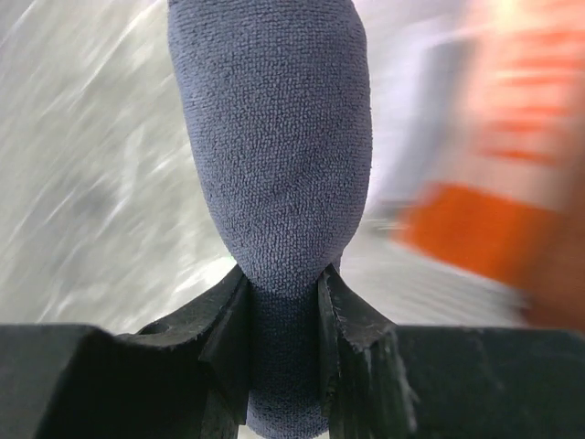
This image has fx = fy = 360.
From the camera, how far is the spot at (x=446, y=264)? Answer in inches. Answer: About 8.5 inches.
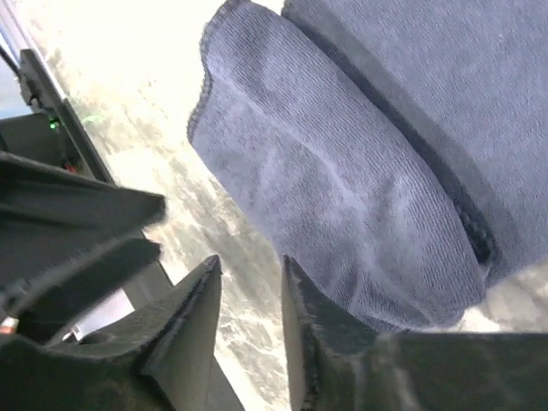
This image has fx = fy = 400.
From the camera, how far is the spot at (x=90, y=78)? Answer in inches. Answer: About 13.9 inches.
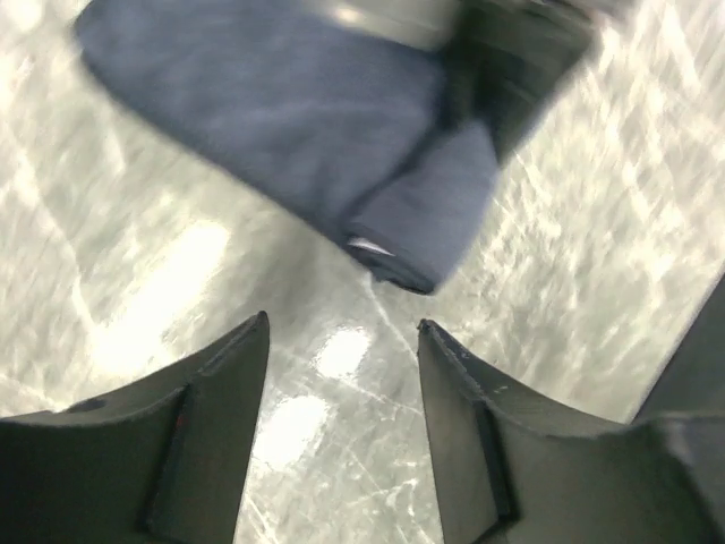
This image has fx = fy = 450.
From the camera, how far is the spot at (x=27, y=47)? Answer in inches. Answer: About 8.8 inches.
